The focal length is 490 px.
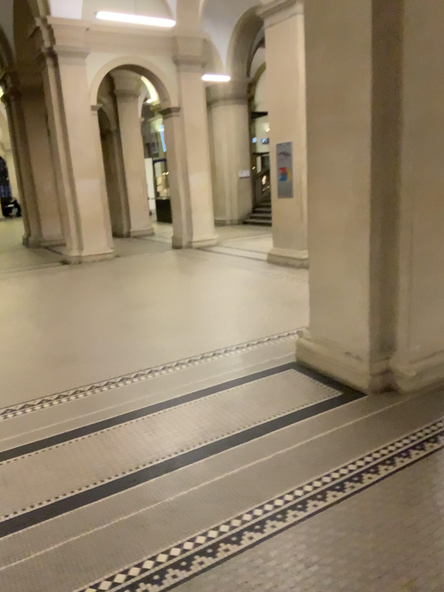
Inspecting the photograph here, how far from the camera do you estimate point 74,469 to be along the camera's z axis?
2.72m

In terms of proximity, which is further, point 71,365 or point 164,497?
point 71,365

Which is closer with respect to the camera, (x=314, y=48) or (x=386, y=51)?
(x=386, y=51)

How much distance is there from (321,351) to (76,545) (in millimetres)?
2308

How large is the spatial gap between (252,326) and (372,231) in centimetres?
199

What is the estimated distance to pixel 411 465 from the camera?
2.59 metres

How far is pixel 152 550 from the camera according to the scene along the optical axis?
82.0 inches

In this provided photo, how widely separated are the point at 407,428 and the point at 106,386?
7.27 feet

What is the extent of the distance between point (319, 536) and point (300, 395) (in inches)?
55.9

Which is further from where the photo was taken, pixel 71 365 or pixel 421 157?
pixel 71 365

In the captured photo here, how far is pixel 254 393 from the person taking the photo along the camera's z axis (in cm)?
356

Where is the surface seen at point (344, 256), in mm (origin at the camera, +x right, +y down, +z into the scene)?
(905, -240, 3562)

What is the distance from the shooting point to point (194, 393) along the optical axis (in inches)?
142

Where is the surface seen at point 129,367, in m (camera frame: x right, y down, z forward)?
(-0.78, 0.67, 4.17)

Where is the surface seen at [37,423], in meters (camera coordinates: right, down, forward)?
(-1.24, 0.90, 3.29)

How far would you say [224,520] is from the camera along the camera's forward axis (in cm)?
224

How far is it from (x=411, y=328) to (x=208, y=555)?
211cm

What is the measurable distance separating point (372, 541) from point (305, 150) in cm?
270

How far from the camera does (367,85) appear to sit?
317cm

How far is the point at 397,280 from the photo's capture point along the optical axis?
133 inches

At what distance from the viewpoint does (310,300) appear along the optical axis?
12.8 feet

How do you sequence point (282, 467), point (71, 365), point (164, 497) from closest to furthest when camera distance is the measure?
1. point (164, 497)
2. point (282, 467)
3. point (71, 365)

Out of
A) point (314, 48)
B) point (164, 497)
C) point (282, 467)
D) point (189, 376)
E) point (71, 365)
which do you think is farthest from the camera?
point (71, 365)
